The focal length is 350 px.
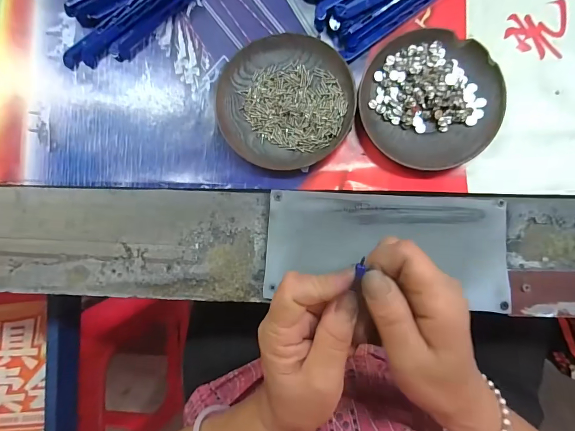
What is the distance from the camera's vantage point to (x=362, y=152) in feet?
1.000

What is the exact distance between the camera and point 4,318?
1.604 ft

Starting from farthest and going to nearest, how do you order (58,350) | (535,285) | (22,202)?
(58,350), (22,202), (535,285)

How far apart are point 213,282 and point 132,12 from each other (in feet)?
0.840

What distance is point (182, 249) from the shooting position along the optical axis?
31.0cm

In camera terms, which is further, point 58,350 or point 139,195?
point 58,350

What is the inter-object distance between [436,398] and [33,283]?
345mm

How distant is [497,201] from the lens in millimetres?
292

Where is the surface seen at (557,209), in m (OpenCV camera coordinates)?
(0.226, -0.005, 0.296)

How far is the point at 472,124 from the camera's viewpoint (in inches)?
11.46

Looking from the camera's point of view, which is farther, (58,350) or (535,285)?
(58,350)

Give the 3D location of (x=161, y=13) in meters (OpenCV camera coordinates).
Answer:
(-0.116, -0.186, 0.316)

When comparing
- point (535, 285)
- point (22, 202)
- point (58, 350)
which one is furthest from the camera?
point (58, 350)

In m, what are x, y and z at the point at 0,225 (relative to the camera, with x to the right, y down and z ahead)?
(-0.272, 0.009, 0.321)

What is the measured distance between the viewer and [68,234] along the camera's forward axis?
31.5 centimetres

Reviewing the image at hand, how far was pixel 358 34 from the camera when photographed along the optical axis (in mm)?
302

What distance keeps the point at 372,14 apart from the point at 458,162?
0.147 m

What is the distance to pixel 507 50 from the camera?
11.85 inches

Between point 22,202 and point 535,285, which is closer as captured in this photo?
point 535,285

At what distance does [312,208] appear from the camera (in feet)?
0.976

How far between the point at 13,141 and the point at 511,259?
460mm

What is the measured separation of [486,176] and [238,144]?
0.213 meters

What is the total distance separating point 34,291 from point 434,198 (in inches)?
14.60
